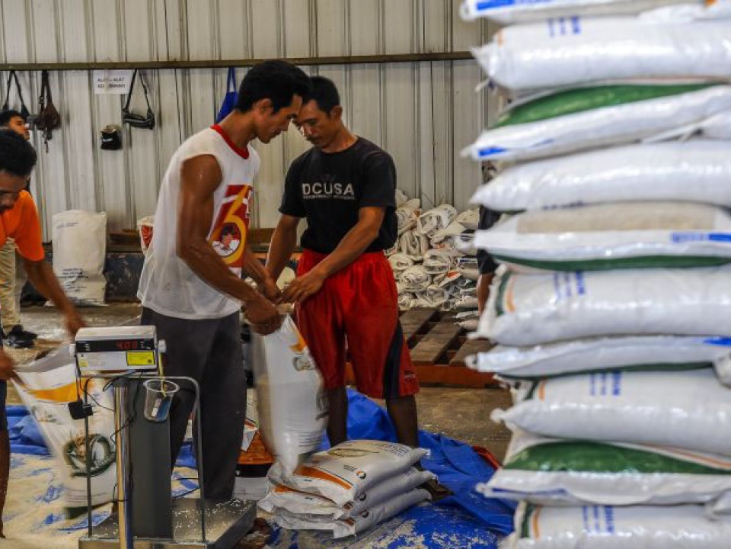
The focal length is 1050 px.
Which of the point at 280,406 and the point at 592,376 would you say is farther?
the point at 280,406

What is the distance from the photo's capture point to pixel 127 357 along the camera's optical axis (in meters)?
3.10

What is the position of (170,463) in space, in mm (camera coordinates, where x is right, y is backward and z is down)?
(-654, -3539, 636)

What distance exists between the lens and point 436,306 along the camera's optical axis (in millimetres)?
8727

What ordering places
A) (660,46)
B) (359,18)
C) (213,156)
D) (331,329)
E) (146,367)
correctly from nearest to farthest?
(660,46), (146,367), (213,156), (331,329), (359,18)

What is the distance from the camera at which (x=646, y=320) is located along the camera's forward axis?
7.83 ft

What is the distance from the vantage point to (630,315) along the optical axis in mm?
2388

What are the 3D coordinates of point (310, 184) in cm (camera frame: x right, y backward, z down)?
(-25, -479, -41)

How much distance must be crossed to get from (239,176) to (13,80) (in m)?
7.68

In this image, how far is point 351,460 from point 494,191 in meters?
1.98

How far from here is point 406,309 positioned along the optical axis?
8.75 m

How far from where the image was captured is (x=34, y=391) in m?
3.99

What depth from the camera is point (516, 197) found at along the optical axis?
2.51m

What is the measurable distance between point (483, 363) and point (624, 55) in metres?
0.78

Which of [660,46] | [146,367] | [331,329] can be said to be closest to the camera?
[660,46]

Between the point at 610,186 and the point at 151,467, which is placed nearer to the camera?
the point at 610,186

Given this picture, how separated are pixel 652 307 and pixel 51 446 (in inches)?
110

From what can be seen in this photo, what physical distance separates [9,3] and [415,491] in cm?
841

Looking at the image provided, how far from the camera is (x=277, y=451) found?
14.4 ft

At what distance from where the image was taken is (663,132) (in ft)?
7.89

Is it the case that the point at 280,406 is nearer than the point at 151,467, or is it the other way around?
the point at 151,467

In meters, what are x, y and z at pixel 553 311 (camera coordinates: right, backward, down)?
(0.43, -2.42, 0.09)

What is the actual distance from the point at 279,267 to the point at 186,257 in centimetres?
128
